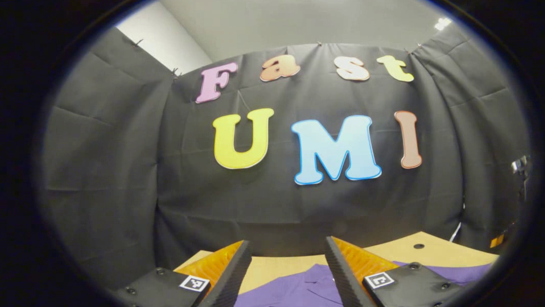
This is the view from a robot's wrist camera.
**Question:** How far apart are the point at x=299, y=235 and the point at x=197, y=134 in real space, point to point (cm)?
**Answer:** 91.1cm or so.

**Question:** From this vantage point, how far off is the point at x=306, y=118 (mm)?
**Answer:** I'd estimate 830mm.

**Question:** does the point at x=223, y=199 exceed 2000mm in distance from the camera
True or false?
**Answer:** False

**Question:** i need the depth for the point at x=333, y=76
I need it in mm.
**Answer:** The camera is 870mm from the point at x=333, y=76.

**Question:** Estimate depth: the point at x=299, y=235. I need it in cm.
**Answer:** It's 66.3cm away.

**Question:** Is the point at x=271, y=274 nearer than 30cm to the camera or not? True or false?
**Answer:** False

